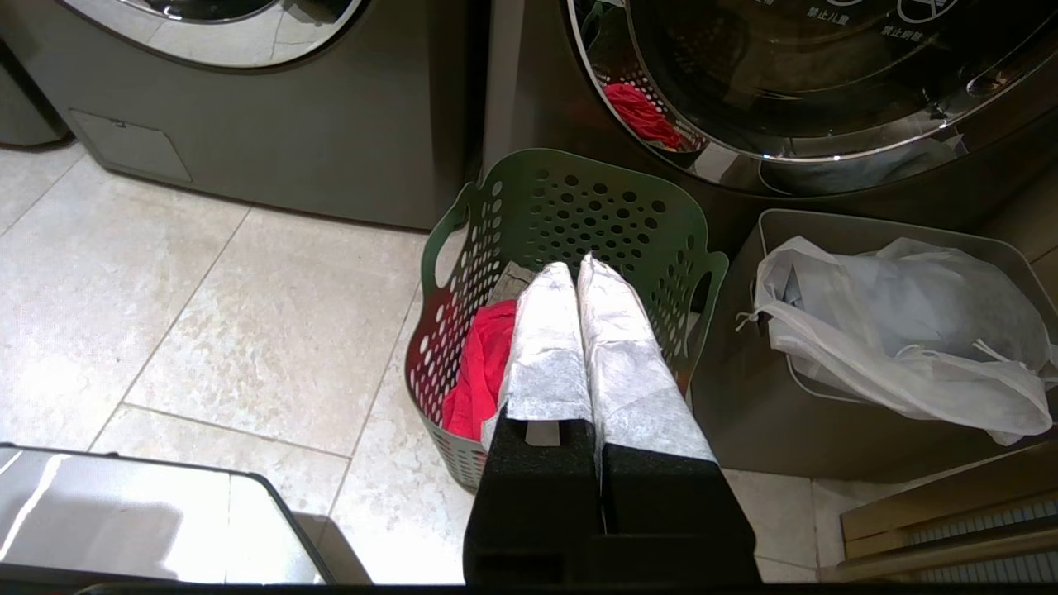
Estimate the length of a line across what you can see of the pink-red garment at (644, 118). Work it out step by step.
True size ≈ 10.7 cm
Edges: (613, 84), (671, 148)
Size in pixels = √((671 - 613)² + (148 - 84)²) = 86 px
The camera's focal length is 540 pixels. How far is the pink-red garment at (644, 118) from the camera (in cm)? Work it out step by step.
Depth = focal length · true size / size in pixels = 540 · 10.7 / 86 = 67.2 cm
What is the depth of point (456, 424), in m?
0.657
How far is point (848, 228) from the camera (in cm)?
68.9
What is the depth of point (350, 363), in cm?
80.3
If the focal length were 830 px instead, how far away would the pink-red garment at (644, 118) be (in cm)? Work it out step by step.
Depth = focal length · true size / size in pixels = 830 · 10.7 / 86 = 103.3 cm
